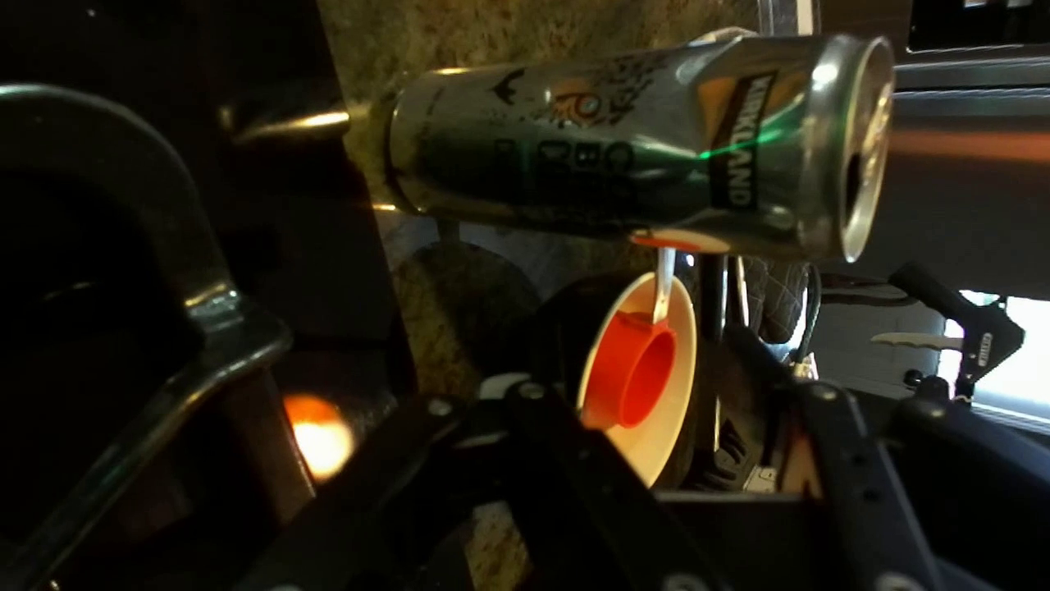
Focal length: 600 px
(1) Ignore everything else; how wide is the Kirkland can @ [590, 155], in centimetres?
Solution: 5.4 cm
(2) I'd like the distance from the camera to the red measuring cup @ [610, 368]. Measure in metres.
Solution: 0.267 m
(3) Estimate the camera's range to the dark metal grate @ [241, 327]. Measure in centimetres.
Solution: 14.0 cm
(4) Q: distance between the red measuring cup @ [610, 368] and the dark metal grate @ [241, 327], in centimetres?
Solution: 16.5 cm
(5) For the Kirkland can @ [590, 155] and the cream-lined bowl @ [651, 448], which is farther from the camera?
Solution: The cream-lined bowl
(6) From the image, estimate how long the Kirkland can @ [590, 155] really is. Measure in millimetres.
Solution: 166 mm
